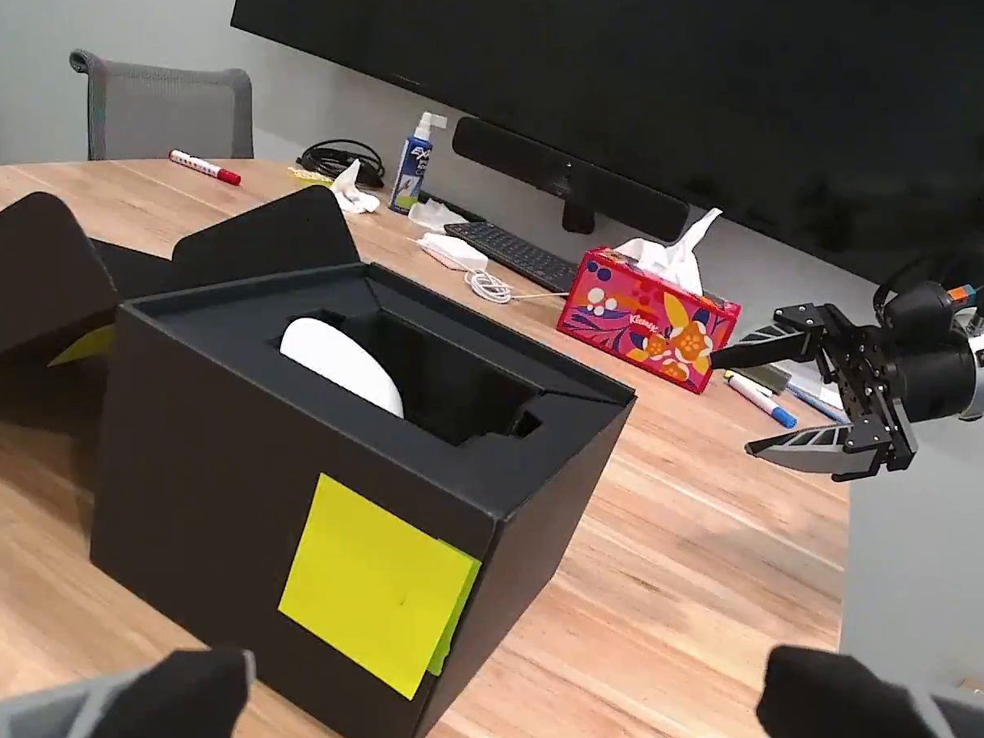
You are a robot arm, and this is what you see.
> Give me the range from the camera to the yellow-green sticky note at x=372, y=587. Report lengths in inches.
13.5 in
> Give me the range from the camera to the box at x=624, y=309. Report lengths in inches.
42.8 in
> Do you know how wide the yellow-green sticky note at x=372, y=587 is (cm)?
8.2 cm
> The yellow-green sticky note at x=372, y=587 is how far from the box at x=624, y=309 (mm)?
818 mm
